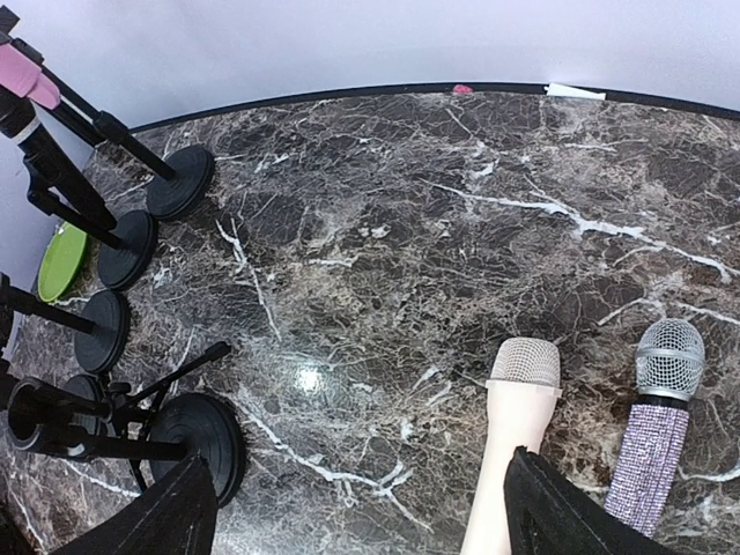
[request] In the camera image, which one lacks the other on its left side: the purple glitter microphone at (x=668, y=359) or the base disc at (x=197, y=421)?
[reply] the base disc
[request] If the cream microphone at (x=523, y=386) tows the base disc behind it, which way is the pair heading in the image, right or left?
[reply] right
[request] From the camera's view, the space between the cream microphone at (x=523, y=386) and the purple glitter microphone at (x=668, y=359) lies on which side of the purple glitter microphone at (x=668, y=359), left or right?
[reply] left
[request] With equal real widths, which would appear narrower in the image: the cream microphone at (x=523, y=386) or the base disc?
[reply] the base disc
